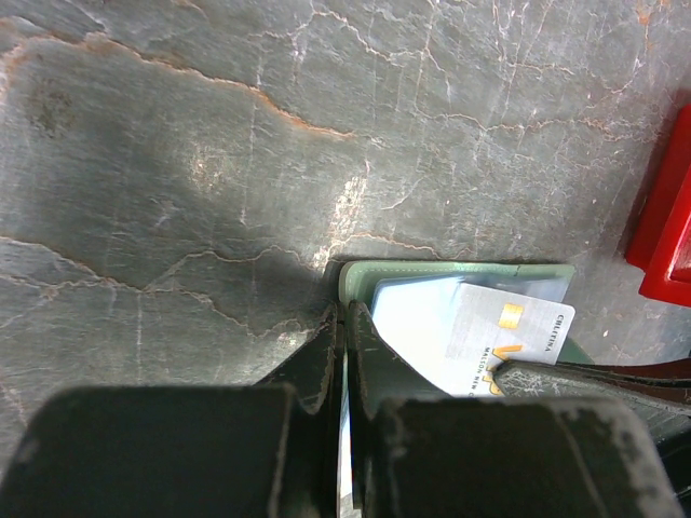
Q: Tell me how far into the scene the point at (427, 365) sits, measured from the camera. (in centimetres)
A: 18.5
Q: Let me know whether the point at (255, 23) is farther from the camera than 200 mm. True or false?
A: False.
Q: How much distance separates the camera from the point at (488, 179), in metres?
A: 0.173
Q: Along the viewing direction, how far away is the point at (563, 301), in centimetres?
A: 25.5
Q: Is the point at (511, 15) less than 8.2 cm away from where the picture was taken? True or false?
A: False.
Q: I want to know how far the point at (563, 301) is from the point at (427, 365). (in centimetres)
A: 11.9
